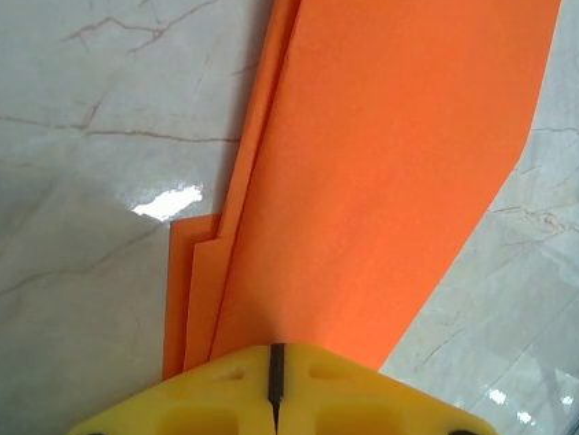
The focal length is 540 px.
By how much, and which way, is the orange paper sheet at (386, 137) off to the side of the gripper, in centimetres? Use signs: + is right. 2.0
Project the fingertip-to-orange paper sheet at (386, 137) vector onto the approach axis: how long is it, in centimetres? 2.3
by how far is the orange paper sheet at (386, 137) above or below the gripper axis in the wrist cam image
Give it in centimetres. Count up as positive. 3.5
